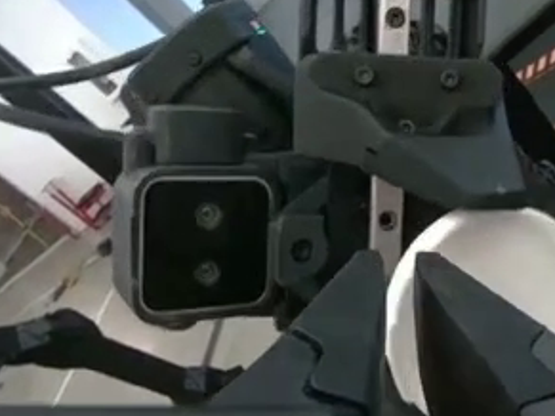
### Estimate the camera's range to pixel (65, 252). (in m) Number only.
4.46

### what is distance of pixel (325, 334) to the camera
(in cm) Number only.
7

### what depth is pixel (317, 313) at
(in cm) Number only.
8

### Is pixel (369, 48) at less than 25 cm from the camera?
Yes.

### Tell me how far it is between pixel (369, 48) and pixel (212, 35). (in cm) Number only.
9

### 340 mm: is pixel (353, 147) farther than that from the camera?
No.

